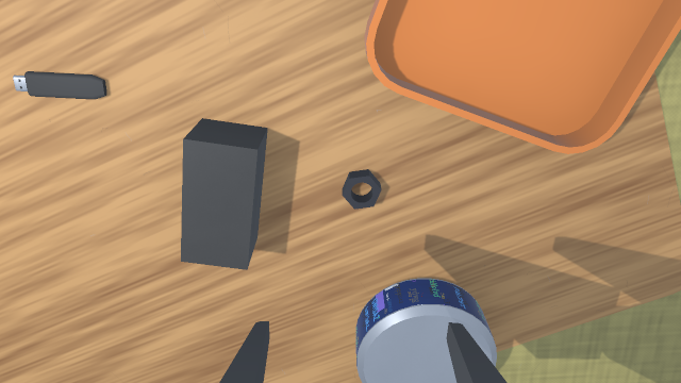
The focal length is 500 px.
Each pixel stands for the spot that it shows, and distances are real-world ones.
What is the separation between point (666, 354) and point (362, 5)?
31.0 cm

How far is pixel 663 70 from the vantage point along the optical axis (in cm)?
26.2

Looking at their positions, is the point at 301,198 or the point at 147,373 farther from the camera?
the point at 147,373

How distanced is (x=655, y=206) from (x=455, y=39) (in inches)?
6.27

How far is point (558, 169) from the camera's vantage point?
284 mm

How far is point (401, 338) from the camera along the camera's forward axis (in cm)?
29.0

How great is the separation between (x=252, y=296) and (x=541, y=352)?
0.200 meters

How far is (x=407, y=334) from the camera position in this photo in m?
0.289

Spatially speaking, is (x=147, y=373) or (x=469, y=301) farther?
(x=147, y=373)

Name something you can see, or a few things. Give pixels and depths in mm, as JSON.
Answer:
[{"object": "nut", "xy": [363, 199], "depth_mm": 285}, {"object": "plug", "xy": [61, 85], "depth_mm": 260}, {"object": "block", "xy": [221, 193], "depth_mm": 251}, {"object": "can", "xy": [416, 332], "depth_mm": 288}]

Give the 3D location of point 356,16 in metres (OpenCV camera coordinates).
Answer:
(0.008, -0.088, 0.250)

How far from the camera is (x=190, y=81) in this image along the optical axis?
0.264m

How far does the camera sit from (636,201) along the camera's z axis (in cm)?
29.2

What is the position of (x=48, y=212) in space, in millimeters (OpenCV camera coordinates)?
(-174, 12, 296)

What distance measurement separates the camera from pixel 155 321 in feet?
1.082

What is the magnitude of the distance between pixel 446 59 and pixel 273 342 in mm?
213

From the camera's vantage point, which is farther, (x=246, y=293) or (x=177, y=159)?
(x=246, y=293)

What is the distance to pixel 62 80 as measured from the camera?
0.848 feet
